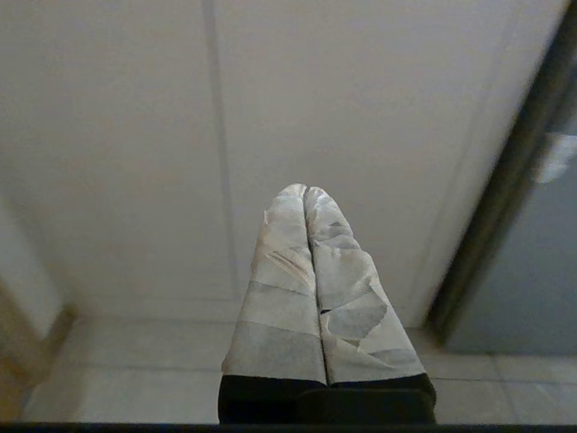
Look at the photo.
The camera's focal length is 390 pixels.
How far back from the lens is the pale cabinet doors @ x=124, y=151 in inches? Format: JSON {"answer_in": 32.2}
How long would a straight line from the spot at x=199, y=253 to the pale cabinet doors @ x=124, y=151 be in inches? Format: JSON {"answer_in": 13.4}
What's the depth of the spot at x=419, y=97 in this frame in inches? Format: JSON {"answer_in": 29.4}
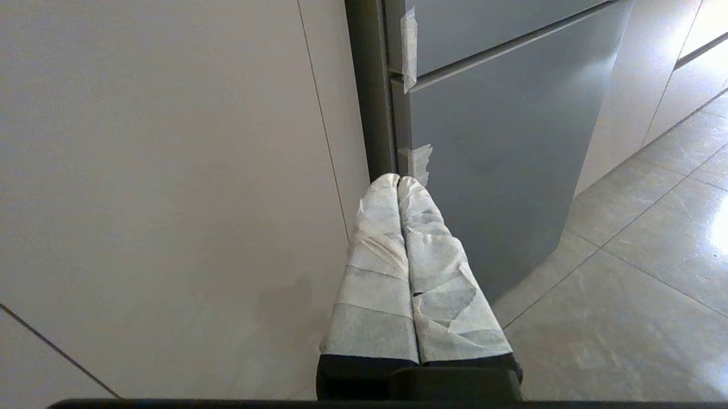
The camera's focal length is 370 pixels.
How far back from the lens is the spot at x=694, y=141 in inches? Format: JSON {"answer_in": 64.0}
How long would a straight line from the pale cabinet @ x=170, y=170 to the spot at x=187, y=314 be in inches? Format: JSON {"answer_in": 11.1}
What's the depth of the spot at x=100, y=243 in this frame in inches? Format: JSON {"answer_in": 20.0}
